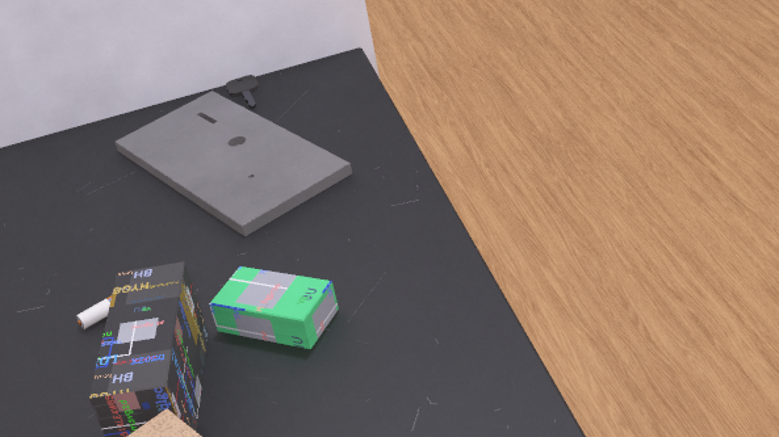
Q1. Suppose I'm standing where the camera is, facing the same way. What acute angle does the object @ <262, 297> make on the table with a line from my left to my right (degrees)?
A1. ~24 degrees

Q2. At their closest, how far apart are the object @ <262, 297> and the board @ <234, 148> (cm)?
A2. ~7 cm

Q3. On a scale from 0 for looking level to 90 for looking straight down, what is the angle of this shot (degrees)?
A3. ~35 degrees

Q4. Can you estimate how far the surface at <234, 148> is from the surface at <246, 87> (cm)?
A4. ~11 cm

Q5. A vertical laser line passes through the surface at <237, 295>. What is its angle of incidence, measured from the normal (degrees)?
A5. ~0 degrees

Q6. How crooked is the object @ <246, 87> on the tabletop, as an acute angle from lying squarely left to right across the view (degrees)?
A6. ~72 degrees

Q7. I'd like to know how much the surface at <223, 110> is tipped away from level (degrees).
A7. ~0 degrees

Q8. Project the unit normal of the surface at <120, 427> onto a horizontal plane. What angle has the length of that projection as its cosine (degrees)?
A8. ~0 degrees

